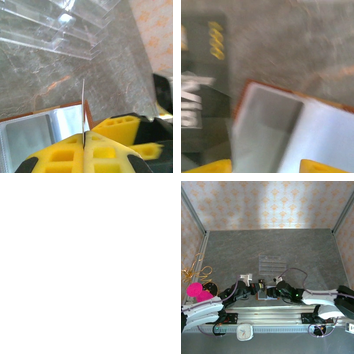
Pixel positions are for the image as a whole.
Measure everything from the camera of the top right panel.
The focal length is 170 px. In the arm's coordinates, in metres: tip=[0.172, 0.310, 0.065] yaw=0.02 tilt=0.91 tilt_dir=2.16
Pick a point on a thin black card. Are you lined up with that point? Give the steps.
Thin black card: at (181, 87)
Going straight down, the gripper lands at: (305, 162)
Gap right in the picture ≈ -0.027 m
Gap up in the picture ≈ 0.041 m
Picture right, in the arm's axes = (cos(yaw), sin(yaw)) = (cos(0.02), sin(0.02)) = (1.000, 0.020)
Picture up, in the arm's axes = (-sin(yaw), cos(yaw)) = (-0.020, 1.000)
Move = gap right × picture right + gap up × picture up = -0.027 × (1.000, 0.020) + 0.041 × (-0.020, 1.000) = (-0.028, 0.040) m
Target = tip + move = (0.172, 0.310) + (-0.028, 0.040) = (0.144, 0.350) m
Distance to move = √((-0.028)² + 0.040²) = 0.049 m
Lined up (within 0.02 m)? 0.049 ≥ 0.02, so no
